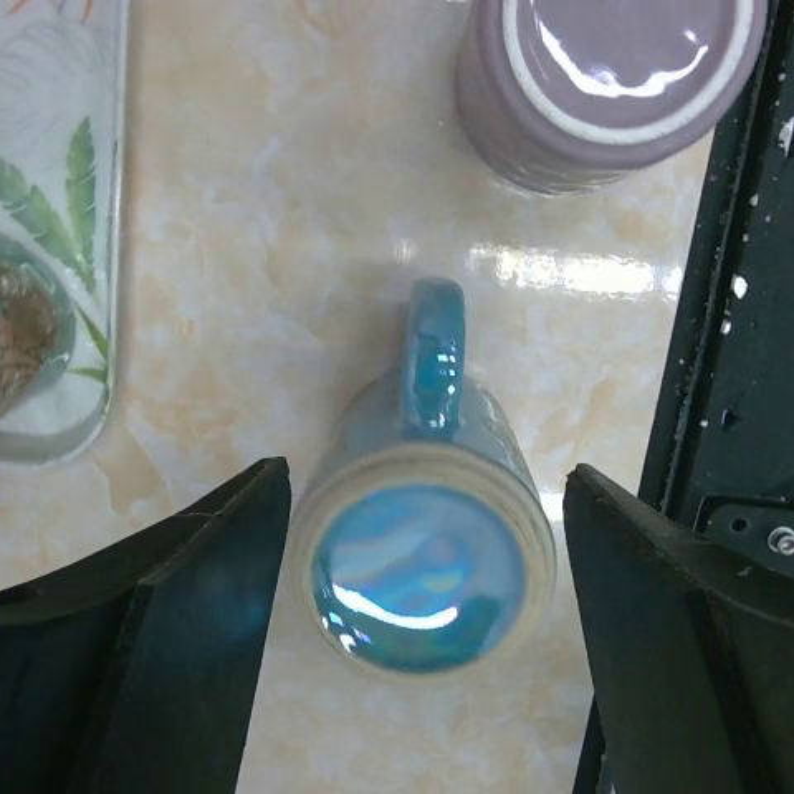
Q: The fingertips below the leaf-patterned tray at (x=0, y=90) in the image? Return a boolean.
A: True.
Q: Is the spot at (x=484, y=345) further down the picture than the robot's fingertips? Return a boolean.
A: False.
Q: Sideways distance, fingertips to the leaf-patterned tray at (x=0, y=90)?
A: It comes to 0.174 m to the left.
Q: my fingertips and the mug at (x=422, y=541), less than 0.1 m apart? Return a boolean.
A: true
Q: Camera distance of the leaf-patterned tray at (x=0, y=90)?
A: The leaf-patterned tray at (x=0, y=90) sits about 0.262 m away.
